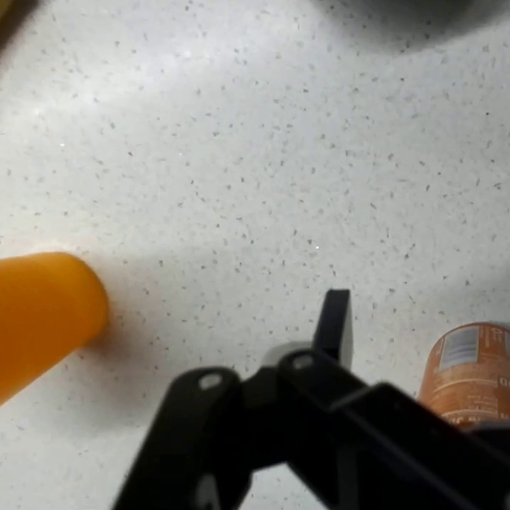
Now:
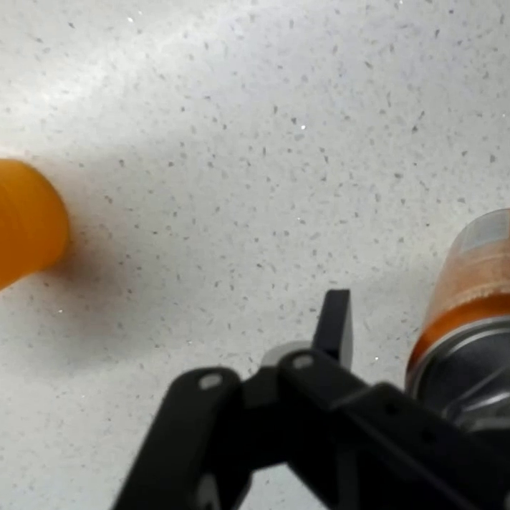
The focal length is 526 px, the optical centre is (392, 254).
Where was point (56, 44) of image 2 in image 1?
[115, 164]
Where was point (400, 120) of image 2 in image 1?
[395, 249]
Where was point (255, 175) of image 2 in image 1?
[274, 281]
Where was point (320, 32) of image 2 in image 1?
[336, 178]
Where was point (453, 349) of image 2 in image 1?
hidden
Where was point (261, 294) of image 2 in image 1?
hidden
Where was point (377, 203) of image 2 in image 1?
[373, 311]
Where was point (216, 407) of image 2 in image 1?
on the gripper
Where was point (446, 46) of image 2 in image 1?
[434, 197]
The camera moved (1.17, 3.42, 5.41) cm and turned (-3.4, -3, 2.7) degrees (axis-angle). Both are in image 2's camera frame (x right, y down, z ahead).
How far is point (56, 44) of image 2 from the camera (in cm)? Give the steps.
Same point in image 1: (115, 164)
Lens distortion: small
With the camera's turn undone = (115, 164) rotated by (3.4, 3, -2.7) degrees = (142, 147)
Disparity in y = 147 - 44 = 103 px
Pixels from centre = 147 - 254 = -107 px
Depth = (focal length × move down - pixels from centre × move ahead) / disparity = (526 × 3.42 - (-107) × 5.41) / 103 = (1798.92 - (-578.87)) / 103 = 2377.79 / 103 = 23.1 cm
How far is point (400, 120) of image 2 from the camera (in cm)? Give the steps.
Same point in image 1: (395, 249)
Lens distortion: small
With the camera's turn undone = (395, 249) rotated by (3.4, 3, -2.7) degrees = (422, 217)
Disparity in y = 217 - 120 = 97 px
Pixels from centre = 217 - 254 = -37 px
Depth = (focal length × move down - pixels from centre × move ahead) / disparity = (526 × 3.42 - (-37) × 5.41) / 97 = (1798.92 - (-200.17)) / 97 = 1999.09 / 97 = 20.6 cm
